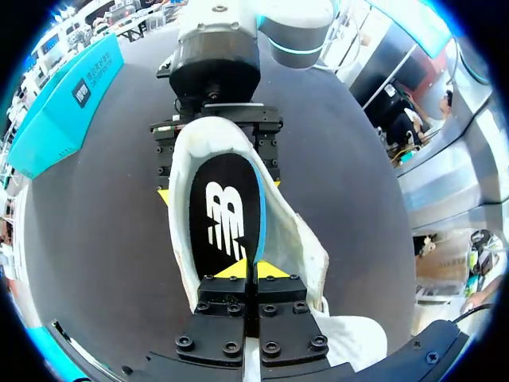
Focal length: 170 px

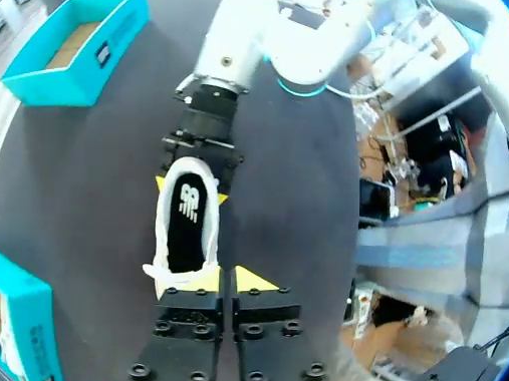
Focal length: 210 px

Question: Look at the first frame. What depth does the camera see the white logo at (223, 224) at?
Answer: Around 11.8 centimeters.

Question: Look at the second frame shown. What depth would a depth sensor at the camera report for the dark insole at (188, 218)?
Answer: Around 32.7 centimeters.

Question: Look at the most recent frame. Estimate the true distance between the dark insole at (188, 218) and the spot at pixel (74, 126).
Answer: Around 34.5 centimeters.

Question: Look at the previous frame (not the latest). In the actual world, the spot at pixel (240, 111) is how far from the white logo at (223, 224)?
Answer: Around 10.3 centimeters.

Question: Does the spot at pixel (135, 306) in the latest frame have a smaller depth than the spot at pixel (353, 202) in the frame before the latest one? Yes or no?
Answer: No.

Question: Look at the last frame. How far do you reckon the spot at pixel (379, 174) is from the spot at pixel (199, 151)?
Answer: Around 163.0 centimeters.

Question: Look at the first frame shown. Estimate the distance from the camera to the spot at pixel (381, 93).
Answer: Around 114.5 centimeters.

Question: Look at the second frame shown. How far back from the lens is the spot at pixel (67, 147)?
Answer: Around 31.9 centimeters.

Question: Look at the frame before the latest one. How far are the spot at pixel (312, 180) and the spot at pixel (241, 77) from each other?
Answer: Around 17.4 centimeters.

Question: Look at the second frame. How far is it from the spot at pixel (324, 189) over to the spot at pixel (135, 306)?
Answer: Around 44.6 centimeters.

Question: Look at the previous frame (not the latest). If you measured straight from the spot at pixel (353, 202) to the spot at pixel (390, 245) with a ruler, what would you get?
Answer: Around 12.2 centimeters.

